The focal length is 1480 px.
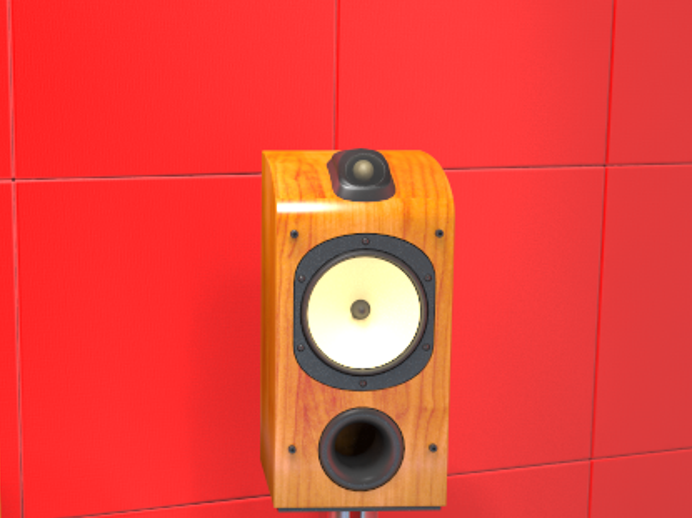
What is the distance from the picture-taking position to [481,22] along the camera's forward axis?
2367 millimetres

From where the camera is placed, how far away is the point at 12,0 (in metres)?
2.02

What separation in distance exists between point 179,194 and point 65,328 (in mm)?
258

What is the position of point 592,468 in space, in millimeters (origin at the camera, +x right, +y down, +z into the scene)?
(422, 362, 2565)

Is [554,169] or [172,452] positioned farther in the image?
[554,169]

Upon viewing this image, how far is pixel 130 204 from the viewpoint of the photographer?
2130mm

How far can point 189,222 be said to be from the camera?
7.14 ft

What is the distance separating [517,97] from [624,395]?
557 millimetres

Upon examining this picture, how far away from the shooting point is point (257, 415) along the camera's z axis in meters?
2.26

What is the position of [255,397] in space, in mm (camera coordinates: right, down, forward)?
(-138, 212, 2256)

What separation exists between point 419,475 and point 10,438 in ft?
2.19

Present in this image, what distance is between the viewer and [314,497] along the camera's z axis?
67.5 inches

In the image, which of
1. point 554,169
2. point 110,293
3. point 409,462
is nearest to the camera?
point 409,462

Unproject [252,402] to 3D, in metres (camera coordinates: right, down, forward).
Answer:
(-0.14, 0.22, 2.25)

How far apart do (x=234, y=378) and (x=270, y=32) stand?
518 millimetres

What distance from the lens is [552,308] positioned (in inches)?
98.0

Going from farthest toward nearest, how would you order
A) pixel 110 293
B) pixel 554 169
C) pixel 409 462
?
pixel 554 169
pixel 110 293
pixel 409 462

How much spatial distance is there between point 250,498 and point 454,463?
0.36 meters

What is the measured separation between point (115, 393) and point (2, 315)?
0.21 m

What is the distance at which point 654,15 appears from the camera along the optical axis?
2.52 metres

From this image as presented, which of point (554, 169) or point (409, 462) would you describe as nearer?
point (409, 462)

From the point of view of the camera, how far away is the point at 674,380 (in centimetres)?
262

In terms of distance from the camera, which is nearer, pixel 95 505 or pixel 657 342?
pixel 95 505
